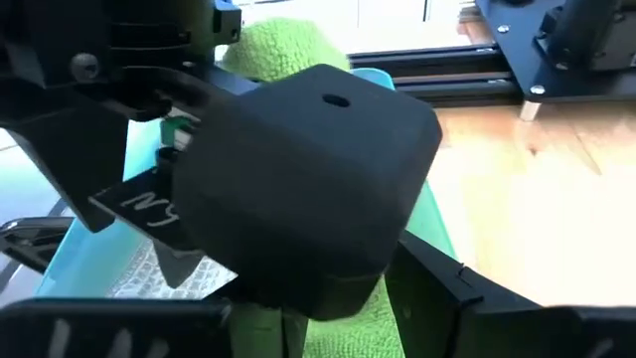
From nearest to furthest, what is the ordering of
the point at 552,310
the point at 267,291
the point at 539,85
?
the point at 552,310
the point at 267,291
the point at 539,85

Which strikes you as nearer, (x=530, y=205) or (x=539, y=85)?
(x=530, y=205)

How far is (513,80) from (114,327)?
329 millimetres

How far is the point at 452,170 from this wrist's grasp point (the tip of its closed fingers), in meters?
0.172

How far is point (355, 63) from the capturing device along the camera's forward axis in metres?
0.338

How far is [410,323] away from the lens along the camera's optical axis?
0.082 m

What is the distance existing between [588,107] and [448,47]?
136mm

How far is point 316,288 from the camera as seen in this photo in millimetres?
60

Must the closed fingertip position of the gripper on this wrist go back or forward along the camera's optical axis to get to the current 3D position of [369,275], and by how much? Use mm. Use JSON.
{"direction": "back", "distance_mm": 52}

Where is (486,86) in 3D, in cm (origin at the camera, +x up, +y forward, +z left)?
(8.6, 28.5, -14.8)

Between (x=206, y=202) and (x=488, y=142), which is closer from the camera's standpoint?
(x=206, y=202)

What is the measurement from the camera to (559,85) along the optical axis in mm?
257

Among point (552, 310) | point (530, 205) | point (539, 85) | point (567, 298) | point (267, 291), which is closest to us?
point (552, 310)

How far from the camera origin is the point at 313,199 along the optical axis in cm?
5.9

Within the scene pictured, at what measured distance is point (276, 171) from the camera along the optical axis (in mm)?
61

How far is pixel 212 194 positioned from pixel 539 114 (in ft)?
1.008

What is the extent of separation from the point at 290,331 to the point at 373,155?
0.123 ft

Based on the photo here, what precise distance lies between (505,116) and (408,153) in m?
0.267

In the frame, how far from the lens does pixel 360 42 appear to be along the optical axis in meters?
0.386

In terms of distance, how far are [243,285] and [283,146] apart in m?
0.029

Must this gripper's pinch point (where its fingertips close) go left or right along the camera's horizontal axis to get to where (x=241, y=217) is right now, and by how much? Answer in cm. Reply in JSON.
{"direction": "left", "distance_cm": 2.5}

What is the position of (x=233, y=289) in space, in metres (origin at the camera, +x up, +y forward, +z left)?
(-0.021, 0.062, 0.017)

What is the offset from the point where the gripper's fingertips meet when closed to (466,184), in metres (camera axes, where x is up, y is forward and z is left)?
(0.017, 0.131, -0.099)

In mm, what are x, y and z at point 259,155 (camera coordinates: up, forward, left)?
(5, 62, 12)

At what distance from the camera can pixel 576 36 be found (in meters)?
0.260

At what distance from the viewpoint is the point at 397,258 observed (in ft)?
0.292

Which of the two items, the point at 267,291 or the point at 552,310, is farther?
the point at 267,291
